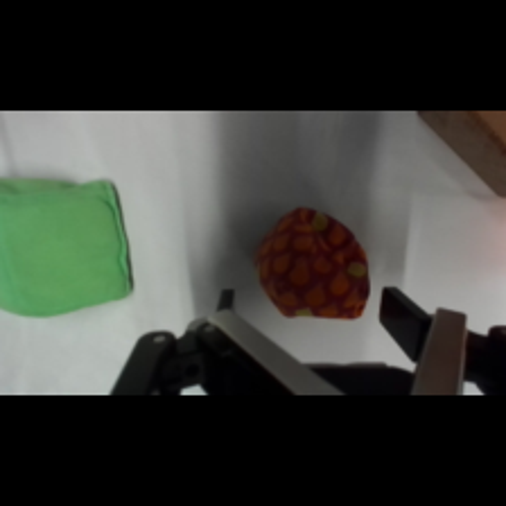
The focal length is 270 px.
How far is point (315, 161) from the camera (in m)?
0.18
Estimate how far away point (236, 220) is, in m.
0.19
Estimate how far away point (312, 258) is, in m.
0.15
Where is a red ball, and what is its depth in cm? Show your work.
Position in the image: (312, 263)
Edges: (256, 263), (367, 263)
Span in the image = 367 - 256 = 111 px
True span: about 6.5 cm
Distance = focal length * true span / span in the image = 270 * 6.5 / 111 = 15.8 cm
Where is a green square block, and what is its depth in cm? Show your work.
Position in the image: (62, 247)
Edges: (66, 181), (66, 312)
Span in the image = 312 - 181 = 131 px
True span: about 8.4 cm
Distance = focal length * true span / span in the image = 270 * 8.4 / 131 = 17.3 cm
